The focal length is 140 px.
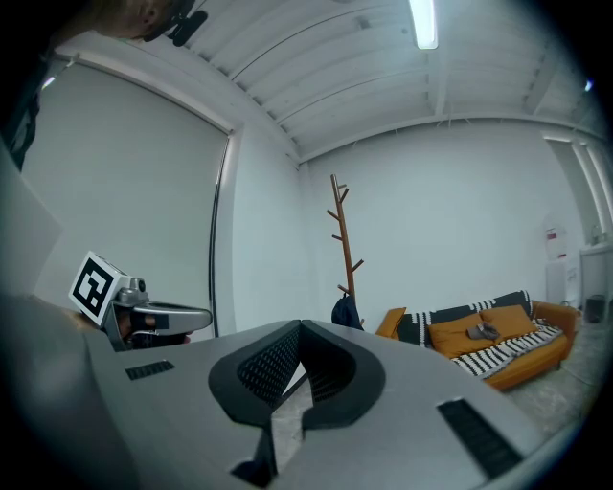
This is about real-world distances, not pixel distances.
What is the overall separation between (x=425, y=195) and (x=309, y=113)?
150.8cm

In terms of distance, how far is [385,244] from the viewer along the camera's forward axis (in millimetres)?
1320

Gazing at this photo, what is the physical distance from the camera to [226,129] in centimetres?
109.7

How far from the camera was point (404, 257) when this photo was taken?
1212 millimetres

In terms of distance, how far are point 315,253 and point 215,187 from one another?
3.959 feet

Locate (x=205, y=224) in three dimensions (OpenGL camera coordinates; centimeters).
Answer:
(-73.0, 16.4, -92.7)

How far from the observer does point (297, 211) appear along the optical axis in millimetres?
1623

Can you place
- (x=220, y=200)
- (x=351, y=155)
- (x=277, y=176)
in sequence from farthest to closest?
(x=351, y=155) → (x=277, y=176) → (x=220, y=200)

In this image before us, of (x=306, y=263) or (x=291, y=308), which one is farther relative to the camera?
(x=306, y=263)

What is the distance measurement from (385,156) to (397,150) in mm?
157

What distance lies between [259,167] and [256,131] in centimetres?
46.1

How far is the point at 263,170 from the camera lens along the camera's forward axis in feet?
4.034

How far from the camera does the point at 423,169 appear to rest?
115.9 centimetres

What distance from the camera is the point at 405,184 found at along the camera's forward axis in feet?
4.131

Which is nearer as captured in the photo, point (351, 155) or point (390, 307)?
point (390, 307)

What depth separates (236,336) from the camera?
74mm

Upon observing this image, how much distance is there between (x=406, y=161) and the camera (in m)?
1.260

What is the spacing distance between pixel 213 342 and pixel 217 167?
1.423m

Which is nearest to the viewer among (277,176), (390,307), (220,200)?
(220,200)

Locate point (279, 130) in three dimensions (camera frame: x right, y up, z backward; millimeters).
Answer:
(-303, 1338, -1386)

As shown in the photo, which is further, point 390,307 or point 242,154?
point 390,307

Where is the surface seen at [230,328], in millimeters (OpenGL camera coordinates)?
(-477, -520, -787)

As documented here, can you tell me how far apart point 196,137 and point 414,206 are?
2.078 m
